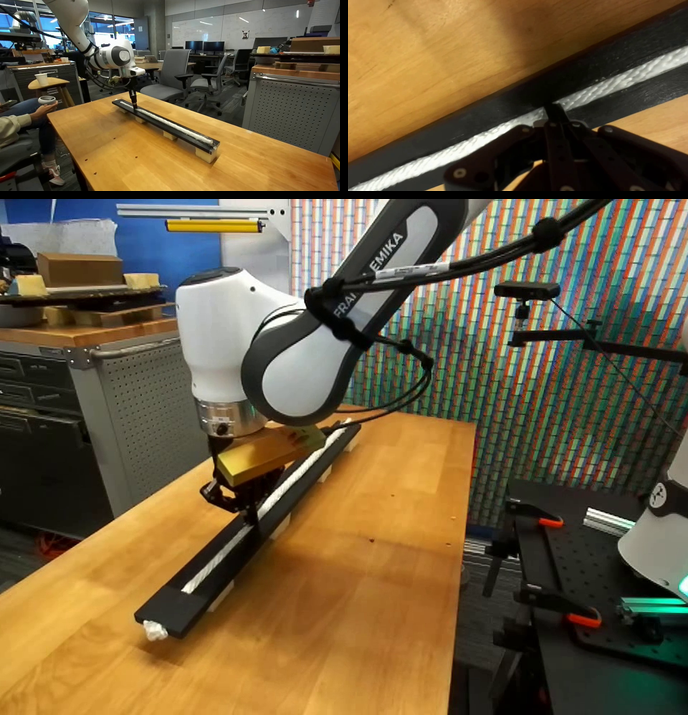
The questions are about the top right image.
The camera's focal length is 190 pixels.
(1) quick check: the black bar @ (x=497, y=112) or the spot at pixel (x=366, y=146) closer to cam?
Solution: The black bar @ (x=497, y=112)
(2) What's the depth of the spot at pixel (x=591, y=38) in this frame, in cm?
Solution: 19.1 centimetres
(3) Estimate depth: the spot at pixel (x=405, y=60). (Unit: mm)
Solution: 219 millimetres
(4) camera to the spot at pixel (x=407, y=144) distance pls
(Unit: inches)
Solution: 7.8 inches
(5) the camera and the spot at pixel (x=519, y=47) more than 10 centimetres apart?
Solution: Yes
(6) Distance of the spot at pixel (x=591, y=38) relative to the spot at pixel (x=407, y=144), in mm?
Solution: 212 millimetres
